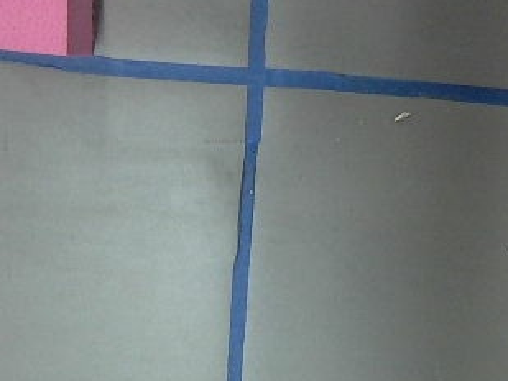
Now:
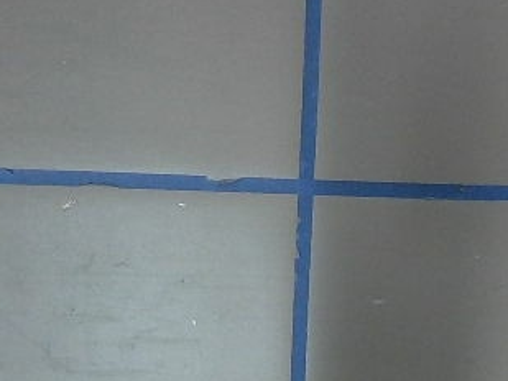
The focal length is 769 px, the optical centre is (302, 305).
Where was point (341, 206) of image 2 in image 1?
out of view
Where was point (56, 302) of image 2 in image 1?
[370, 220]
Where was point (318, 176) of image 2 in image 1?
out of view
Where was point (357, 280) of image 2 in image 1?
out of view
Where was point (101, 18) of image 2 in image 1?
out of view
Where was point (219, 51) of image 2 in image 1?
out of view
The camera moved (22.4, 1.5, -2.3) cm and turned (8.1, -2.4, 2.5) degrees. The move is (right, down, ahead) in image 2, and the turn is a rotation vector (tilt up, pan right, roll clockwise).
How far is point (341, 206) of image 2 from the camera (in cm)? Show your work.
Same point in image 1: out of view, so can't triangulate
Estimated depth ≈ 49.4 cm
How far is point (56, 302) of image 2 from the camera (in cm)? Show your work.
Same point in image 1: (370, 220)
Lens distortion: small
Without the rotation = (370, 220) rotated by (-8.1, 2.4, -2.5) degrees = (401, 325)
Disparity in x = 401 - 56 = 345 px
Pixels from centre = 401 - 302 = 99 px
Depth = (focal length * move right - pixels from centre * move ahead) / disparity = (769 * 22.4 - 99 * (-2.3)) / 345 = (17225.6 - (-227.7)) / 345 = 17453.3 / 345 = 50.6 cm
